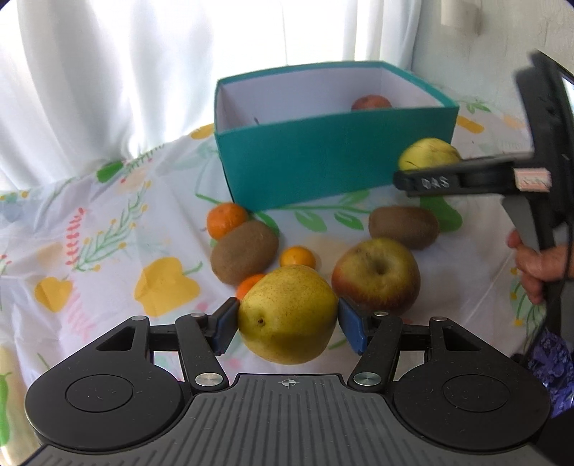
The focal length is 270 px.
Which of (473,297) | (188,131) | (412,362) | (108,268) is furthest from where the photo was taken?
(188,131)

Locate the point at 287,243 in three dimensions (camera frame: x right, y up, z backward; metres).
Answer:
(0.001, -0.007, -0.275)

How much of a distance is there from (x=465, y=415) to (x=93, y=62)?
1.680 feet

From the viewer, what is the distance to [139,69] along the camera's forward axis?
0.32 m

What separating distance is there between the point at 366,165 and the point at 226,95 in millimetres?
249

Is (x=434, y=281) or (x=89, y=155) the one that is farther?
(x=89, y=155)

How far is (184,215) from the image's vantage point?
31.2cm

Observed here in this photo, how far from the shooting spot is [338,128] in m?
0.24

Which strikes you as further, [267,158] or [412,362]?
[267,158]

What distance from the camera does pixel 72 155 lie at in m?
0.34

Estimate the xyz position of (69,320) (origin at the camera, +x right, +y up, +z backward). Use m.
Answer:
(-0.260, -0.101, -0.229)

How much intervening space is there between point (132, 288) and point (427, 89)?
0.45 metres

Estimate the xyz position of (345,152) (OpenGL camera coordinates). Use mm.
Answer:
(61, 87, -265)

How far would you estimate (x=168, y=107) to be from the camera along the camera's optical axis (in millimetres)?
402

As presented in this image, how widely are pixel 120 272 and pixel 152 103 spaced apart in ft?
0.96

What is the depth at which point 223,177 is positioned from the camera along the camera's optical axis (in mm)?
355

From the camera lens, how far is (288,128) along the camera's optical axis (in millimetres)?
233

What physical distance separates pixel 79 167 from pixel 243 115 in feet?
1.03

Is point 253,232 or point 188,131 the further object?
point 188,131

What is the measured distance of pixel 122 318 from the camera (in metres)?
0.23

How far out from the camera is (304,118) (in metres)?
0.23

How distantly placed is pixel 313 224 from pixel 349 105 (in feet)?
0.90

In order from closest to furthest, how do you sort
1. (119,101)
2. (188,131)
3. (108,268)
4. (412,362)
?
(412,362) < (108,268) < (119,101) < (188,131)
